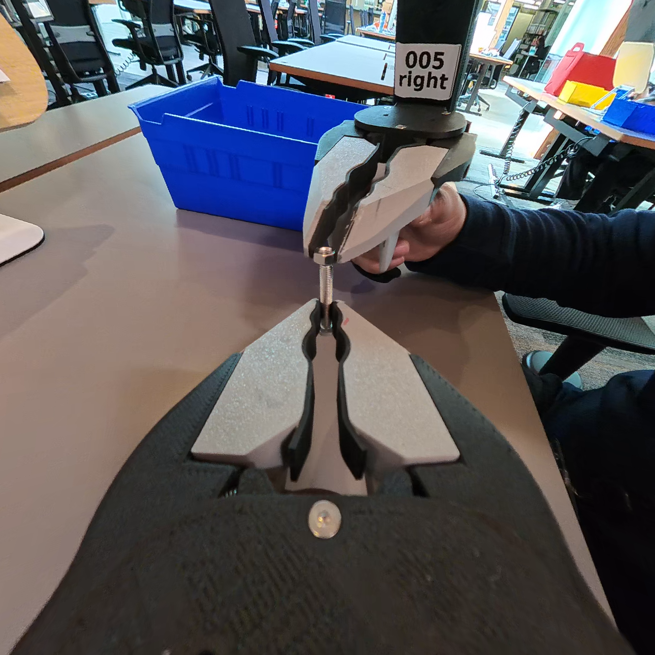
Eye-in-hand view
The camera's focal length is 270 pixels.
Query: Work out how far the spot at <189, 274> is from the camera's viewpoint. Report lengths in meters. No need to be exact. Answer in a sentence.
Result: Looking through the camera, the spot at <189, 274> is about 0.27 meters away.
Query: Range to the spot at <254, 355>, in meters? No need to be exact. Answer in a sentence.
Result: Relative to the camera, the spot at <254, 355> sits at a depth of 0.09 meters.
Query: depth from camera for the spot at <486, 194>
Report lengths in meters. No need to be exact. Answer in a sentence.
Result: The estimated depth of the spot at <486, 194> from the camera is 2.61 meters.
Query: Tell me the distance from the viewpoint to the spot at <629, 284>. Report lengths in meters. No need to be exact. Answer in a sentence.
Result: The photo places the spot at <629, 284> at a depth of 0.28 meters.
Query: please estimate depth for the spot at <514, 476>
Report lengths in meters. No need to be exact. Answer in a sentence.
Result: From the look of it, the spot at <514, 476> is 0.06 meters from the camera.
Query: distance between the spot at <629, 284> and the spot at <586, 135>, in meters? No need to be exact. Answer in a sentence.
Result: The segment joining the spot at <629, 284> and the spot at <586, 135> has a length of 2.43 meters.
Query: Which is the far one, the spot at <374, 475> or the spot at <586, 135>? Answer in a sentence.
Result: For the spot at <374, 475> versus the spot at <586, 135>, the deeper object is the spot at <586, 135>.
